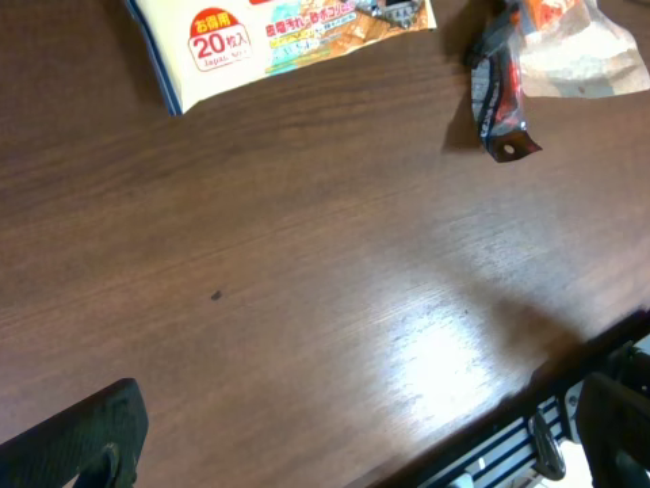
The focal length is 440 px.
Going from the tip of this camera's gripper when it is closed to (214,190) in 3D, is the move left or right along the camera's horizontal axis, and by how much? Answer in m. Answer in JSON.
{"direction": "left", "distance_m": 0.086}

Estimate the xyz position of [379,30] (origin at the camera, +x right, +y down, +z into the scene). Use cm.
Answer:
(4.2, -16.3, 33.3)

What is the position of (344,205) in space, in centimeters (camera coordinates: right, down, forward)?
(1.7, -3.2, 36.2)

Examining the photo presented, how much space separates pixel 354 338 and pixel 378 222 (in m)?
0.100

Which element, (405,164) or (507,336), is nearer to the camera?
(405,164)

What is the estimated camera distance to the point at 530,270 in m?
0.440

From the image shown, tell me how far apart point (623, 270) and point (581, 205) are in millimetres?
110

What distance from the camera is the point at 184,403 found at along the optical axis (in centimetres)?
33.2

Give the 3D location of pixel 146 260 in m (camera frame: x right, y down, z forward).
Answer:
(-0.122, 0.012, 0.315)

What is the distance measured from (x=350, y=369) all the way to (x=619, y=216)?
36.5 cm

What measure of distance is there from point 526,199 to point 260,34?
29.5 cm

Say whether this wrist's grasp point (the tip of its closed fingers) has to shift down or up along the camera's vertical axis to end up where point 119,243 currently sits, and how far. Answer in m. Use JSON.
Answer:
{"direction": "up", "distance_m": 0.034}

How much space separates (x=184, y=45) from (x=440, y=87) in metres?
0.215

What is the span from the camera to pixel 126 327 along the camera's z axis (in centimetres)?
31.4

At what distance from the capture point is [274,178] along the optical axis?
34.0 centimetres

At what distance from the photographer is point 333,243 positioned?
0.361m

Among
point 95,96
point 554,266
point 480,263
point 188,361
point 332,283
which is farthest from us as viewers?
point 554,266

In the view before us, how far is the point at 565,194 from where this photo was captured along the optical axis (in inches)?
17.62

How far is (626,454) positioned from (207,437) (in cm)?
32.0

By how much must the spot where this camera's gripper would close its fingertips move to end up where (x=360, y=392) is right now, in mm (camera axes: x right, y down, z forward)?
(24, 96, 288)

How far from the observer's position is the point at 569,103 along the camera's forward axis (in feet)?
1.439

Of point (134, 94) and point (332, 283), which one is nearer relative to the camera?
point (134, 94)

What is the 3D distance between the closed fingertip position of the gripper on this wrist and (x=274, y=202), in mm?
260

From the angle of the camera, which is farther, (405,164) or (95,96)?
(405,164)

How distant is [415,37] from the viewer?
370mm

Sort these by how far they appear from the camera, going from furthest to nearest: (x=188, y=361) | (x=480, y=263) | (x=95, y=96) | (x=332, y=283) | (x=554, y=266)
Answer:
(x=554, y=266) > (x=480, y=263) > (x=332, y=283) > (x=188, y=361) > (x=95, y=96)

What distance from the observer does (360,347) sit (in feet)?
1.244
